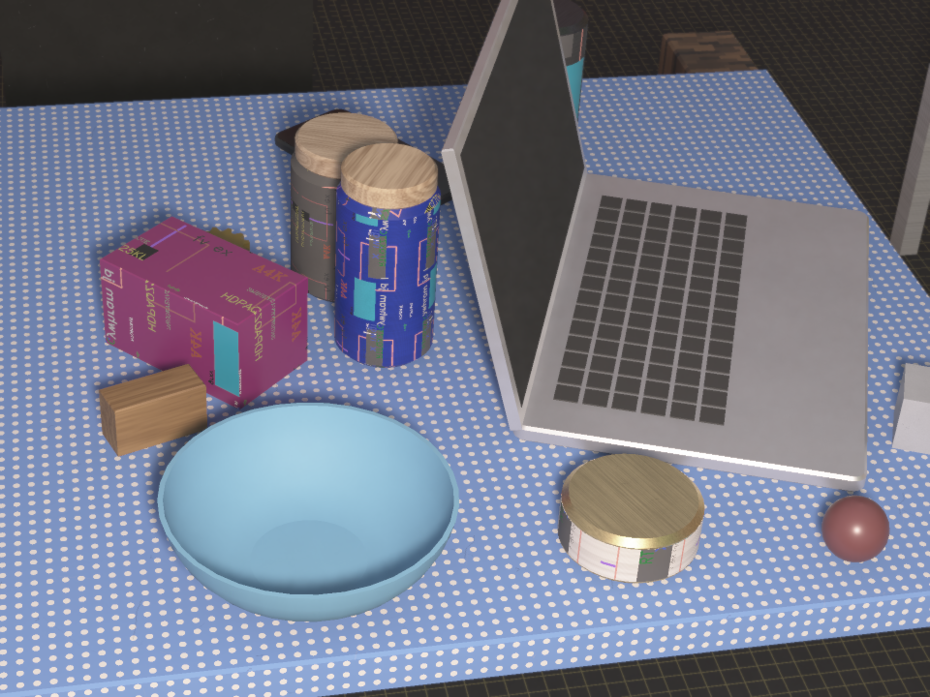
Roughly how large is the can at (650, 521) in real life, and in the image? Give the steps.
Physical span ≈ 8.3 cm
Edges: (560, 506), (700, 530)
Span in the image = sqrt((700 - 560)^2 + (530 - 506)^2) = 142 px
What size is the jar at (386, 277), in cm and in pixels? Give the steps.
Physical span ≈ 14.9 cm
Edges: (385, 367), (389, 143)
Span in the image = sqrt((389 - 385)^2 + (367 - 143)^2) = 224 px
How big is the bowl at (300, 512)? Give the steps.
Physical span ≈ 16.7 cm
Edges: (159, 512), (457, 512)
Span in the image = 457 - 159 = 298 px
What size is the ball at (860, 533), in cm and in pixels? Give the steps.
Physical span ≈ 3.9 cm
Edges: (831, 504), (879, 552)
Span in the image = sqrt((879 - 831)^2 + (552 - 504)^2) = 68 px
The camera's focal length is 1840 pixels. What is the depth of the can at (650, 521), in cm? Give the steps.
Distance from the camera = focal length * physical span / span in the image = 1840 * 8.3 / 142 = 107.5 cm
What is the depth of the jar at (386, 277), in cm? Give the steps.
Distance from the camera = focal length * physical span / span in the image = 1840 * 14.9 / 224 = 122.4 cm
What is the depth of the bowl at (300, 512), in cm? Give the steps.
Distance from the camera = focal length * physical span / span in the image = 1840 * 16.7 / 298 = 103.1 cm
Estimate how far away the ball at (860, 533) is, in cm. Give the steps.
Distance from the camera = focal length * physical span / span in the image = 1840 * 3.9 / 68 = 105.5 cm
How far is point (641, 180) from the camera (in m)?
1.455
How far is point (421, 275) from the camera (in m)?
1.197
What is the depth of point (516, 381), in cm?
116.7
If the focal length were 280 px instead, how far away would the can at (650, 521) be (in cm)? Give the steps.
Distance from the camera = focal length * physical span / span in the image = 280 * 8.3 / 142 = 16.4 cm
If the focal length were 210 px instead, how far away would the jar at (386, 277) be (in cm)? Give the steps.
Distance from the camera = focal length * physical span / span in the image = 210 * 14.9 / 224 = 14.0 cm
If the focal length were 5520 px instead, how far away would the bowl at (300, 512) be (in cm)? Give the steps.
Distance from the camera = focal length * physical span / span in the image = 5520 * 16.7 / 298 = 309.3 cm
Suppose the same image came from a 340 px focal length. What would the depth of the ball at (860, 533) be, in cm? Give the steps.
Distance from the camera = focal length * physical span / span in the image = 340 * 3.9 / 68 = 19.5 cm
